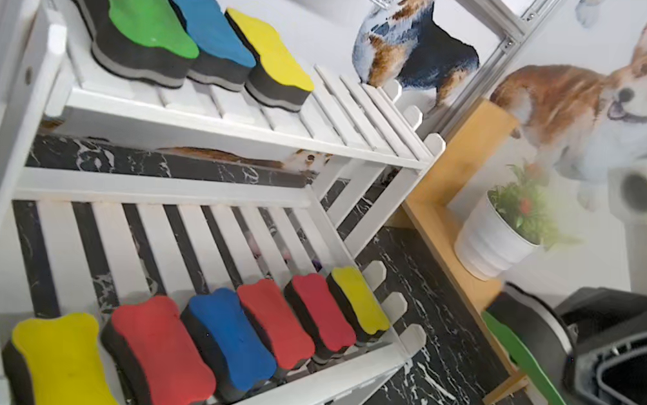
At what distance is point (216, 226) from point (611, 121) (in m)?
0.677

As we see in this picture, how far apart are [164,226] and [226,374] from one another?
13.1 centimetres

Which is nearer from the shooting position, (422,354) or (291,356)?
(291,356)

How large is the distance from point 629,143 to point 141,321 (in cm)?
75.0

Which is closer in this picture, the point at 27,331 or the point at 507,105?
the point at 27,331

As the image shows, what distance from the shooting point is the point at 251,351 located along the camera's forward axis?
30.6cm

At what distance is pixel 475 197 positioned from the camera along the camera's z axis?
33.53 inches

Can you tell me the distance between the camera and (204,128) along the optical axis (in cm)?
24.0

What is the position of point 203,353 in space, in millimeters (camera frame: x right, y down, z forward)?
(-73, 90, 301)

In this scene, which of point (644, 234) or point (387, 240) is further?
point (387, 240)

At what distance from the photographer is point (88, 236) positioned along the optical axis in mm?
345

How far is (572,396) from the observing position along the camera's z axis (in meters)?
0.184

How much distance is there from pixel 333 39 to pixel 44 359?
1.738ft

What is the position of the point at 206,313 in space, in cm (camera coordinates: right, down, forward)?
(-7.3, 6.8, 31.0)

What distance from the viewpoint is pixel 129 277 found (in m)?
0.324

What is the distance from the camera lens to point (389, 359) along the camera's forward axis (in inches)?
15.19

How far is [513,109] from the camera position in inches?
32.57

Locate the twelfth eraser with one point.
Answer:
(538,376)
